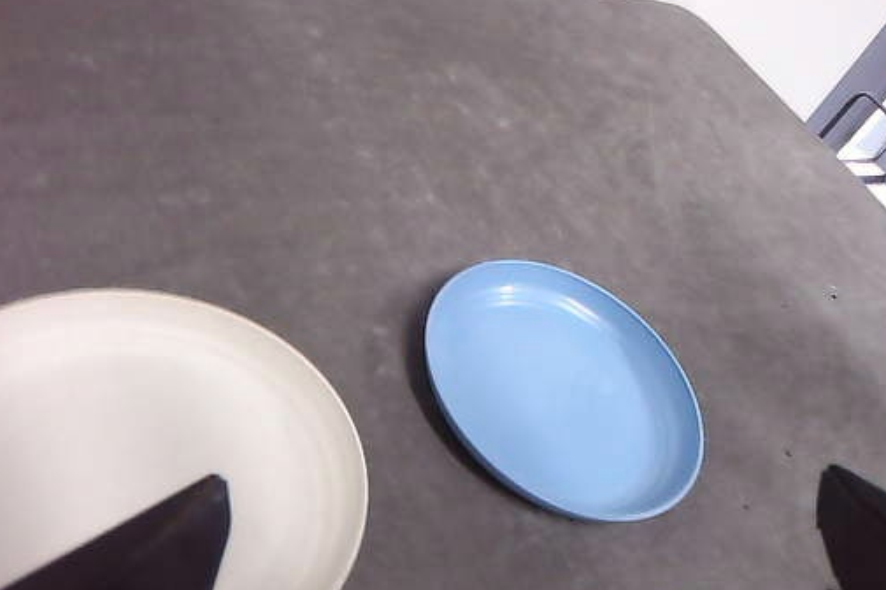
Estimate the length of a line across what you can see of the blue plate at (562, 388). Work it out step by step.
True size: about 19.8 cm
Opposite edges: (433, 296), (690, 489)
Size in the image = sqrt((690 - 433)^2 + (489 - 296)^2) = 321 px
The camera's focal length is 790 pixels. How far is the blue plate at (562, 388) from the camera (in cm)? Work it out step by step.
Depth = focal length * true size / size in the image = 790 * 19.8 / 321 = 48.7 cm
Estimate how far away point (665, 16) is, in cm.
113.2
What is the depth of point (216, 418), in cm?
40.2
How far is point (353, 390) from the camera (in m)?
0.454
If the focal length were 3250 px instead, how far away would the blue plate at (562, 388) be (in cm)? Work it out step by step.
Depth = focal length * true size / size in the image = 3250 * 19.8 / 321 = 200.5 cm
